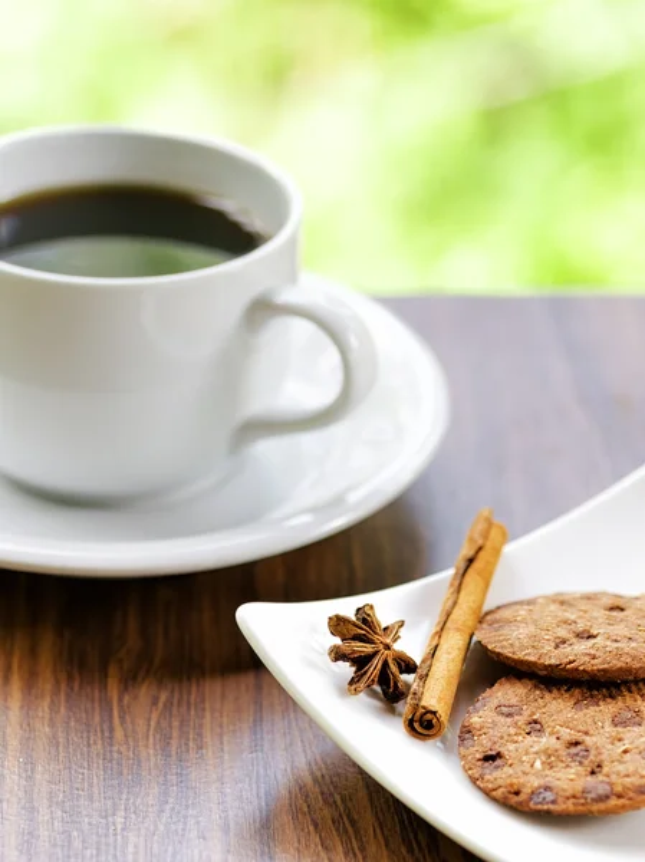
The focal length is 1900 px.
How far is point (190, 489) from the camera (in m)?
0.589
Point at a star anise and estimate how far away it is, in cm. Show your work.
Position in the image: (371, 652)
Edge pixels: (341, 614), (402, 698)
Size in the image = sqrt((402 - 341)^2 + (698 - 614)^2) = 104 px
Physical size ≈ 2.7 cm
Depth = focal length * physical size / size in the image = 1900 * 2.7 / 104 = 49.3 cm
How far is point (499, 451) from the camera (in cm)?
64.4
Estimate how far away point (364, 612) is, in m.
0.502
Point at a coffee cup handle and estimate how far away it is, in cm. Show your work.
Position in the image: (341, 338)
Edge pixels: (300, 430), (328, 290)
Size in the image = sqrt((328 - 300)^2 + (430 - 290)^2) = 143 px
Physical size ≈ 4.3 cm
Depth = focal length * physical size / size in the image = 1900 * 4.3 / 143 = 57.1 cm
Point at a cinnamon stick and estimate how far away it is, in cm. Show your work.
Position in the image: (453, 629)
Edge pixels: (418, 736), (490, 512)
Size in the image = sqrt((490 - 418)^2 + (736 - 512)^2) = 235 px
Physical size ≈ 6.2 cm
Depth = focal length * physical size / size in the image = 1900 * 6.2 / 235 = 50.1 cm
